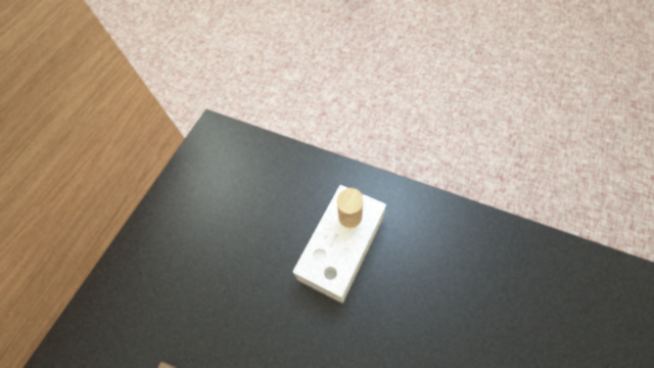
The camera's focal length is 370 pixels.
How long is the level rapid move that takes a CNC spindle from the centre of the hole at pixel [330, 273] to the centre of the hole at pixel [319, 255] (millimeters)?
roughly 36 mm
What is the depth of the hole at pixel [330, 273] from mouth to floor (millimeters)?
roughly 27 mm
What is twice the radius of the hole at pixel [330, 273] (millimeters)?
roughly 24 mm
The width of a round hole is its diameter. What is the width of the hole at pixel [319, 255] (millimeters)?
roughly 24 mm
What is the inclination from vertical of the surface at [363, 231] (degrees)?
roughly 89 deg
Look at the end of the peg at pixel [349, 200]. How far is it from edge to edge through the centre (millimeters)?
roughly 45 mm
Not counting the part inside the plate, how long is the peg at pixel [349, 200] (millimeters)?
roughly 68 mm
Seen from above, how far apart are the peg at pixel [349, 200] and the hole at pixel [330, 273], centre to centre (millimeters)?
roughly 106 mm
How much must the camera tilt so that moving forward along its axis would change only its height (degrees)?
roughly 27 deg
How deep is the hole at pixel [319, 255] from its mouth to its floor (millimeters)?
roughly 11 mm
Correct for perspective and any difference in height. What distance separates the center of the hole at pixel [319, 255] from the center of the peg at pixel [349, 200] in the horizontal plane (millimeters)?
roughly 88 mm
